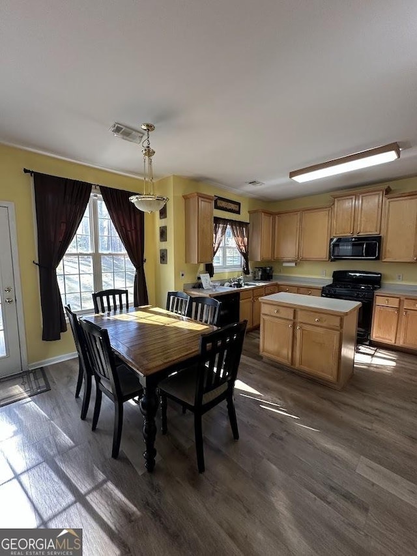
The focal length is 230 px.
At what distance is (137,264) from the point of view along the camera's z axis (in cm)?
391

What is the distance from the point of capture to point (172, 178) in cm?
378

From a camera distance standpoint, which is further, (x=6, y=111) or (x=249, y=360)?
(x=249, y=360)

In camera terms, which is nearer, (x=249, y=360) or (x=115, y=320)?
(x=115, y=320)

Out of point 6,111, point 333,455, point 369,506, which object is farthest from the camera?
point 6,111

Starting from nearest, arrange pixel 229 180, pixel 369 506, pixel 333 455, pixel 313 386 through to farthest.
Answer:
pixel 369 506
pixel 333 455
pixel 313 386
pixel 229 180

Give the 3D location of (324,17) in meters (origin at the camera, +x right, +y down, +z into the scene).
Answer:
(0.63, -1.42, 1.28)

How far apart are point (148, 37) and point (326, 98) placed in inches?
56.6

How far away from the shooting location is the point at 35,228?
2963mm

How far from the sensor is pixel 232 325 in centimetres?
165

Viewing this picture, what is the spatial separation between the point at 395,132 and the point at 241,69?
1.93 meters

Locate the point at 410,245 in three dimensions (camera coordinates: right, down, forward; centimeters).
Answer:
(318, -51, 370)

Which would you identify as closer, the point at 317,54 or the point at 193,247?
the point at 317,54

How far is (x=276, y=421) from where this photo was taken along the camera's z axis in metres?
2.16

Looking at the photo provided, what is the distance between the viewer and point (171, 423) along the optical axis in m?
2.14

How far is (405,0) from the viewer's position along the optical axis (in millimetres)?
1188

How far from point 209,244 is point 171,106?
2208 millimetres

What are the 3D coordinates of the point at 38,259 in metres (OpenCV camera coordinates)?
(-2.18, -0.23, 3.00)

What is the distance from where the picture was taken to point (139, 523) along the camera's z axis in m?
1.34

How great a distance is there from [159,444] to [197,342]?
86 centimetres

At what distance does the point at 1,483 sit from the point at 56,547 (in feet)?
2.14

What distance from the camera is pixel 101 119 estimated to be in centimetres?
224

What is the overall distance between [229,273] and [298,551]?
404cm
